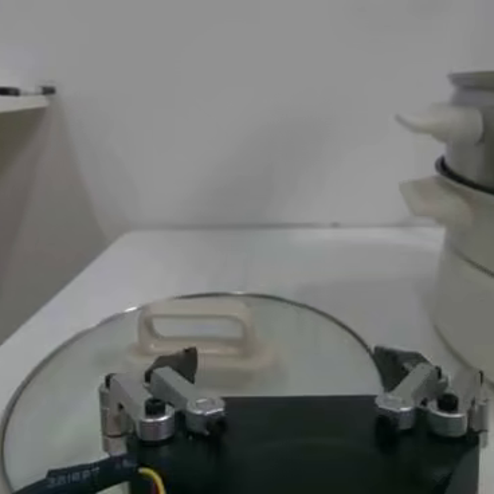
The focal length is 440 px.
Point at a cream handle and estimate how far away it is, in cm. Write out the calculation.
Pixel: (228, 309)
Endpoints: (138, 327), (254, 327)
Span in pixels = 254 - 138 = 116 px
Actual span ≈ 9.0 cm
Distance from the camera = focal length × actual span / span in pixels = 440 × 9.0 / 116 = 34.1 cm
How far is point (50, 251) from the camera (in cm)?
74.3
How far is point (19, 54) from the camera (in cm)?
63.2
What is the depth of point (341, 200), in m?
0.67
